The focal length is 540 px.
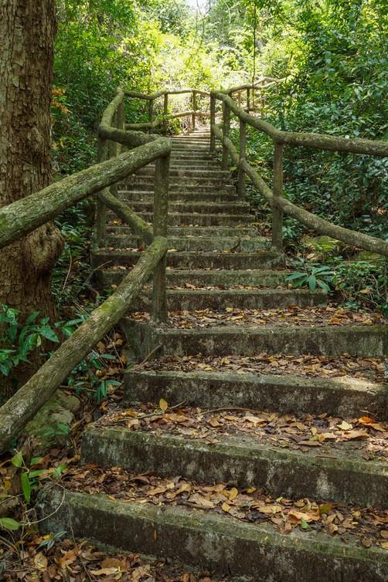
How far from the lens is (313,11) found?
7.47 meters

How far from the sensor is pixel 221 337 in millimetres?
3094

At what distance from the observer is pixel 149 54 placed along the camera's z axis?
1203 cm

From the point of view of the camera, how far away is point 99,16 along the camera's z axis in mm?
9531

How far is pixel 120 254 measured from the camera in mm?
4048

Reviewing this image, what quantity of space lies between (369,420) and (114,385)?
1.33m

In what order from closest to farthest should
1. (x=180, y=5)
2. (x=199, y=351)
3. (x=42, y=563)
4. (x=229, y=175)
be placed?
(x=42, y=563) < (x=199, y=351) < (x=229, y=175) < (x=180, y=5)

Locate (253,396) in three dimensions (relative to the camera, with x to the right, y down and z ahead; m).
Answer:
(0.29, 0.52, 2.69)

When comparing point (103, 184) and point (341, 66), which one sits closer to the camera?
point (103, 184)

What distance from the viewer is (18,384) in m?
2.82

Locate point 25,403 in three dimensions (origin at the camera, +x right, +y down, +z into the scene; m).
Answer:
(-0.58, 0.38, 1.90)

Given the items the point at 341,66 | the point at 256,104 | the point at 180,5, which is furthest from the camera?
the point at 180,5

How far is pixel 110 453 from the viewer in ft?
7.98

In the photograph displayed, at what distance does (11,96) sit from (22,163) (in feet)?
1.09

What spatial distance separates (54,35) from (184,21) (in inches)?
817

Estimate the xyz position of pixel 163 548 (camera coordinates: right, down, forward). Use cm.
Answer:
(-11, 96, 205)

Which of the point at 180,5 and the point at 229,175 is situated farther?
the point at 180,5

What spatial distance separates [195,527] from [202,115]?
1256 cm

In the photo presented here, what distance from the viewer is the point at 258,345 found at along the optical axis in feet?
10.3

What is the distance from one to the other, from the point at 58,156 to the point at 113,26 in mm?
5372

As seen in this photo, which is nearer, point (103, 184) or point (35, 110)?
point (103, 184)

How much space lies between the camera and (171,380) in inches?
108

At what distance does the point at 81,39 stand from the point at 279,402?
22.8 ft
